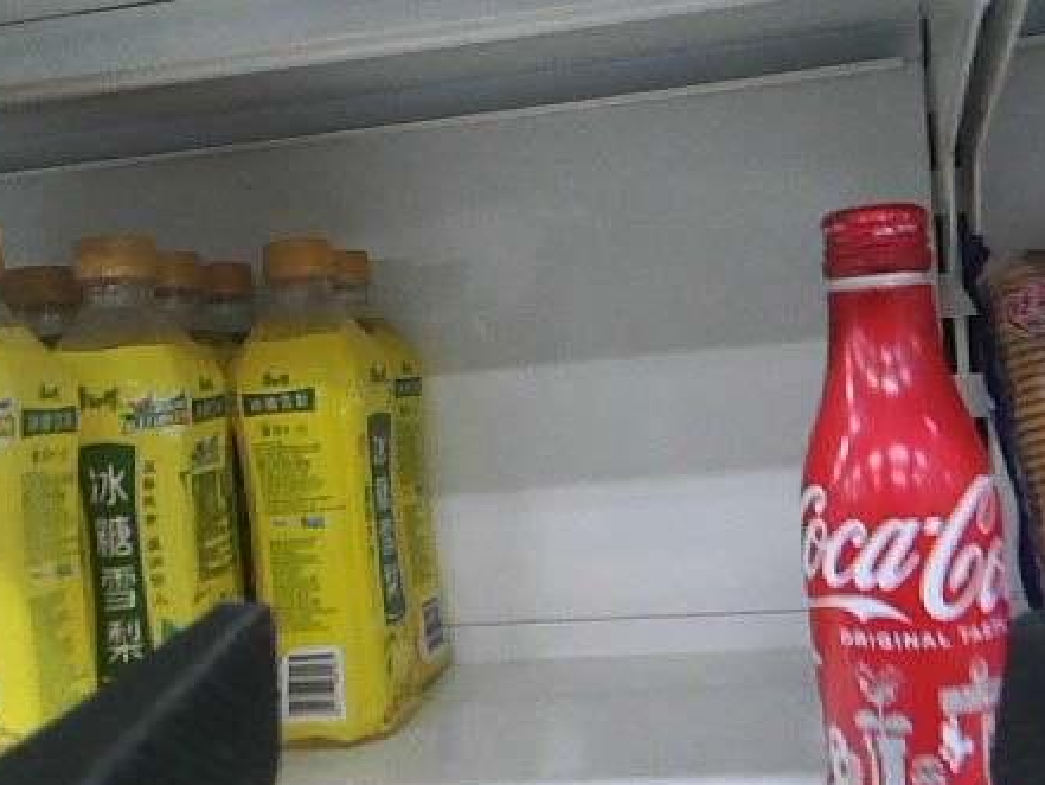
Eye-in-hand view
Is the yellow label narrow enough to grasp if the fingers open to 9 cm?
Yes
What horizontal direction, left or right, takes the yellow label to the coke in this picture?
right
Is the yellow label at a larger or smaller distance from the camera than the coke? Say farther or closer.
farther
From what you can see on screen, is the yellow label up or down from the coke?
up
